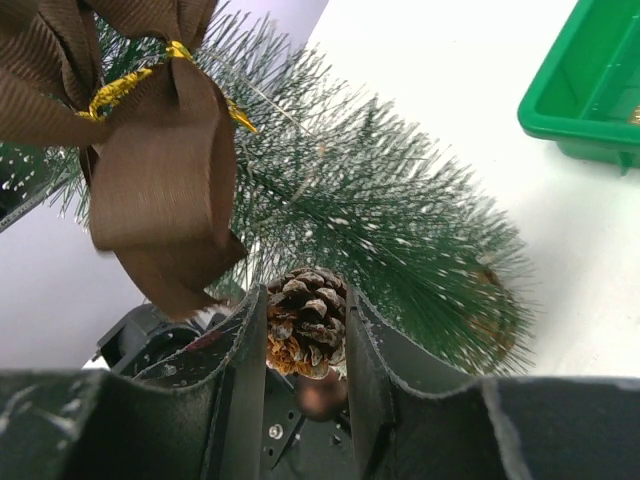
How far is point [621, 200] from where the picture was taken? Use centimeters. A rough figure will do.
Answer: 26 centimeters
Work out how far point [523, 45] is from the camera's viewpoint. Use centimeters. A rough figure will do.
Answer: 35 centimeters
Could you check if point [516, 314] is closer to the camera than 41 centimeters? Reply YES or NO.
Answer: YES
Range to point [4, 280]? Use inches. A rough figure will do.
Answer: 21 inches
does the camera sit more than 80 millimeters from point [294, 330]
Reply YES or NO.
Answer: YES
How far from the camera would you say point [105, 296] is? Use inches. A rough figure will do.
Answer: 25 inches
